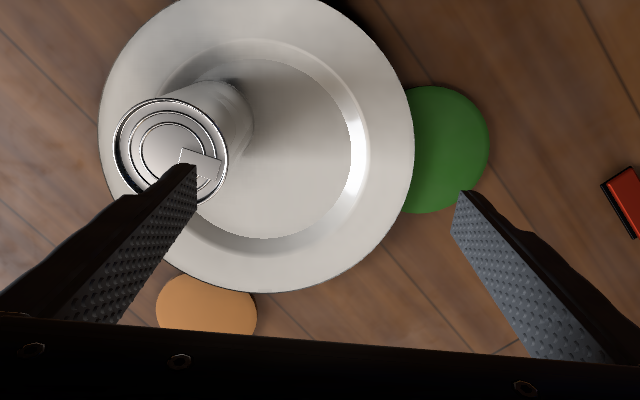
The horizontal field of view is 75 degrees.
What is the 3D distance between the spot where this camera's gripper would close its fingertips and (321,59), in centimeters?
15.5

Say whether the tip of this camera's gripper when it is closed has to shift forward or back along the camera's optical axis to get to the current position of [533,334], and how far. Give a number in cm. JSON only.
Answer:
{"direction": "back", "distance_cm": 7.7}

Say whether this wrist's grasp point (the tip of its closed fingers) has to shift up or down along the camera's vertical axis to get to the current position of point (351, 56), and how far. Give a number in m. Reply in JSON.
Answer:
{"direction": "up", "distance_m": 0.109}

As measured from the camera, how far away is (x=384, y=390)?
2.68 inches

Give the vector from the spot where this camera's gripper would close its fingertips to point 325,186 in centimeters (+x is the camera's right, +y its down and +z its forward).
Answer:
(0.1, -1.2, 16.0)

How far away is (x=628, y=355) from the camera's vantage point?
0.099 metres

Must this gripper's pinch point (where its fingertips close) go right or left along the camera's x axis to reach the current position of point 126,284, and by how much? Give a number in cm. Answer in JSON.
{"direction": "left", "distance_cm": 6.5}

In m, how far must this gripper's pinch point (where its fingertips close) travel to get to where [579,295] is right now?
0.116

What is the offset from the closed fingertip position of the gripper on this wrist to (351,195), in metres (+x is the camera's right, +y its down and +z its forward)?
(0.024, -0.004, 0.157)

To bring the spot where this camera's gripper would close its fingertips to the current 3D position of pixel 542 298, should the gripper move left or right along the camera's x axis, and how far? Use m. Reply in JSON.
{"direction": "right", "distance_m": 0.065}

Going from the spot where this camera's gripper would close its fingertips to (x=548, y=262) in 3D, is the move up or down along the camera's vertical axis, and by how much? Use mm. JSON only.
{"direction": "down", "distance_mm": 21}

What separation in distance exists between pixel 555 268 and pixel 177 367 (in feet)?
0.399

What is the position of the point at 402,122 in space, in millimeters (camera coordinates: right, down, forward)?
(66, -62, 336)

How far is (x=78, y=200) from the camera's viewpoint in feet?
1.239

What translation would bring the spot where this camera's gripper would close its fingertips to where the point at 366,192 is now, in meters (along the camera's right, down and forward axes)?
(0.036, -0.006, 0.151)

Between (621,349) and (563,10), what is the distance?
12.17 inches

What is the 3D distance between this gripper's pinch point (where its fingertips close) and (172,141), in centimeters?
10.3

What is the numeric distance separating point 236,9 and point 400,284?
283 mm

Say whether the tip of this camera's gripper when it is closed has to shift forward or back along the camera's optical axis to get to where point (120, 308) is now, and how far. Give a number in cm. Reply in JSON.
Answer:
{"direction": "back", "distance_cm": 8.0}

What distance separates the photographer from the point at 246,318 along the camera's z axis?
1.358ft
